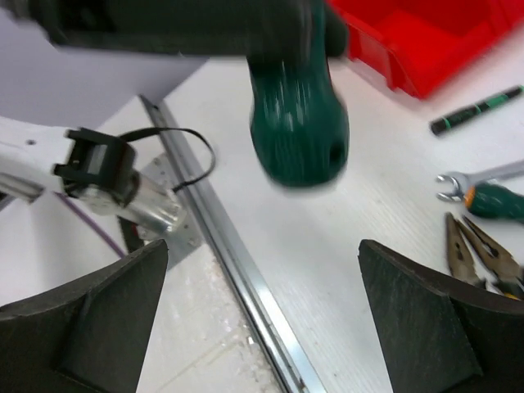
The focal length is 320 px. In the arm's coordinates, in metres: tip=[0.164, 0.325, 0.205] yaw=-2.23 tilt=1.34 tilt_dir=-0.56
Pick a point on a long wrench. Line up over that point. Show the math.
Long wrench: pixel (463, 182)
Where the gripper would land: (353, 311)
Gap right in the image ≈ 0.132 m
Gap up in the image ≈ 0.119 m
Image right, in the arm's axes = (cos(yaw), sin(yaw)) = (cos(-2.23), sin(-2.23)) = (-0.612, -0.790)
Image up, in the arm's axes = (-sin(yaw), cos(yaw)) = (0.790, -0.612)
Move = gap right × image right + gap up × image up = 0.132 × (-0.612, -0.790) + 0.119 × (0.790, -0.612) = (0.013, -0.177) m
Goal = tip + move = (0.164, 0.325) + (0.013, -0.177) = (0.177, 0.148) m
Length of the move = √(0.013² + (-0.177)²) = 0.177 m
Lined up before moving (within 0.02 m)? 0.177 ≥ 0.02, so no
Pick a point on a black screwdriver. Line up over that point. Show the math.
Black screwdriver: pixel (448, 122)
Where the gripper would land: (353, 311)
Gap right in the image ≈ 0.134 m
Gap up in the image ≈ 0.188 m
Image right, in the arm's axes = (cos(yaw), sin(yaw)) = (cos(-2.23), sin(-2.23)) = (-0.612, -0.790)
Image up, in the arm's axes = (-sin(yaw), cos(yaw)) = (0.790, -0.612)
Move = gap right × image right + gap up × image up = 0.134 × (-0.612, -0.790) + 0.188 × (0.790, -0.612) = (0.067, -0.221) m
Goal = tip + move = (0.164, 0.325) + (0.067, -0.221) = (0.231, 0.104) m
Length of the move = √(0.067² + (-0.221)²) = 0.231 m
Lined up before moving (within 0.02 m)? 0.231 ≥ 0.02, so no
